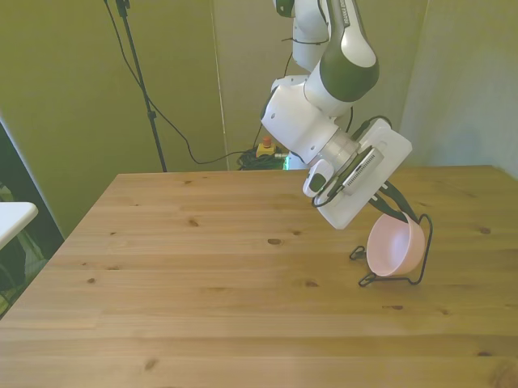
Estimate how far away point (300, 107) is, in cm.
54.3
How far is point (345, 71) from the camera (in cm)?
49.5
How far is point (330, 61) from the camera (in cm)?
50.3
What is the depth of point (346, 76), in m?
0.497
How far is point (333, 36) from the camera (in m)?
0.525
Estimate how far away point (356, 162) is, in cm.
55.0
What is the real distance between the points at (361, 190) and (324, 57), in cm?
22.9
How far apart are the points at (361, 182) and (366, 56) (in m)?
0.204
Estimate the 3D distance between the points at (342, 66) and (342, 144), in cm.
12.2
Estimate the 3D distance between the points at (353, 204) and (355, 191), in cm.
2.3
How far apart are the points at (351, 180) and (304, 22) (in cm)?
35.1
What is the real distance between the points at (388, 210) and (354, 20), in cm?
33.6
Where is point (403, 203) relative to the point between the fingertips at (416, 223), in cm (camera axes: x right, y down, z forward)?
-2.9, -3.7, -1.2
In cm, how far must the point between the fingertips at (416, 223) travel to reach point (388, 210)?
6.0
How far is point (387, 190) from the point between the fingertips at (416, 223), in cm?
8.3
